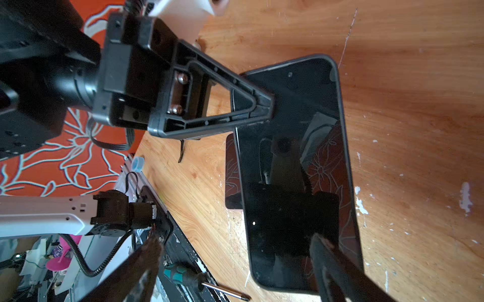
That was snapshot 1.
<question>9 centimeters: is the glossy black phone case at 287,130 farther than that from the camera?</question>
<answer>Yes.</answer>
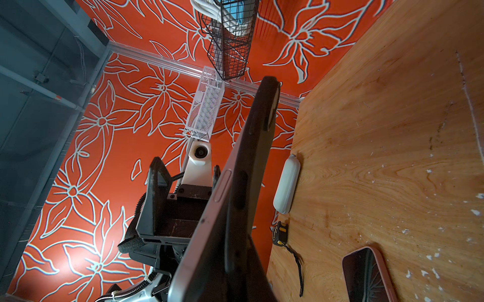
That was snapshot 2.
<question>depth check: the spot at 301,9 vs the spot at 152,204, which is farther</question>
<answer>spot at 301,9</answer>
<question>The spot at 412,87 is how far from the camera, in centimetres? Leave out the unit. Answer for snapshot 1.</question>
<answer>21.9</answer>
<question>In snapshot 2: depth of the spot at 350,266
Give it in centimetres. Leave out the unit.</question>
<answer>26.9</answer>
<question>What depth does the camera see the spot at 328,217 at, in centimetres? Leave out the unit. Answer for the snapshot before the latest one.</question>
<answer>11.0</answer>
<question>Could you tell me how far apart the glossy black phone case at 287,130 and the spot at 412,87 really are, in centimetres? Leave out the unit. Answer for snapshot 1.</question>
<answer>22.3</answer>
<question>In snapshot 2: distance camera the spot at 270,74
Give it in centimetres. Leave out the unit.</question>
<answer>71.3</answer>
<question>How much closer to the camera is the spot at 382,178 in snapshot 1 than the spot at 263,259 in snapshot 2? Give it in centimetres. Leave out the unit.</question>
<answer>49.1</answer>
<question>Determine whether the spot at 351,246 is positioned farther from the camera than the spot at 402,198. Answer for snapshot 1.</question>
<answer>No.</answer>
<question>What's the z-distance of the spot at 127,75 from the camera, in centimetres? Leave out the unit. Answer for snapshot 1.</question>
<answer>12.3</answer>
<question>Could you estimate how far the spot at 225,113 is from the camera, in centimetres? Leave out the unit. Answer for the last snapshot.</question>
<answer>81.5</answer>
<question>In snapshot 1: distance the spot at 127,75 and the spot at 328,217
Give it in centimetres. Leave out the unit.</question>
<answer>16.7</answer>
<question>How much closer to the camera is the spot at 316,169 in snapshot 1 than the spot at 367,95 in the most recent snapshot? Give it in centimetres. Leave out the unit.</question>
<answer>23.2</answer>
